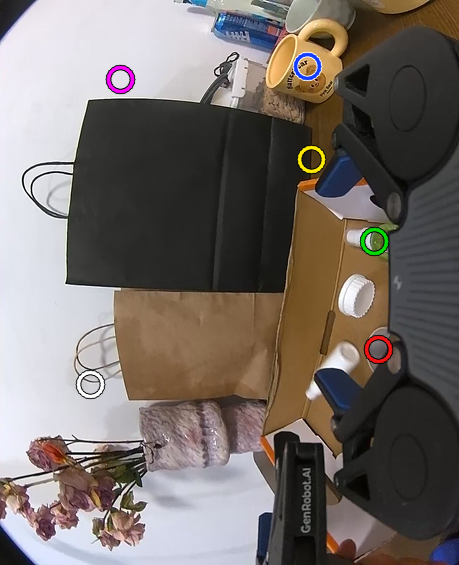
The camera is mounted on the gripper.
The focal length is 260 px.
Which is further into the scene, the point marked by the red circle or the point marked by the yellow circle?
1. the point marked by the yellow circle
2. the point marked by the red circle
1.
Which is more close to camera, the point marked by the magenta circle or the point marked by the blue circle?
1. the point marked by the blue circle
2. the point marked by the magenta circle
1.
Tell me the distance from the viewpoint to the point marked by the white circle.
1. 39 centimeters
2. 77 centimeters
1.
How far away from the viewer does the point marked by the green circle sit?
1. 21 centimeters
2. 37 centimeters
1.
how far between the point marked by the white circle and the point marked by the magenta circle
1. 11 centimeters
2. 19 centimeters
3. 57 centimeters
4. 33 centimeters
3.
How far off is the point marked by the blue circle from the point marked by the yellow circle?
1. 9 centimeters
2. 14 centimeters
2.
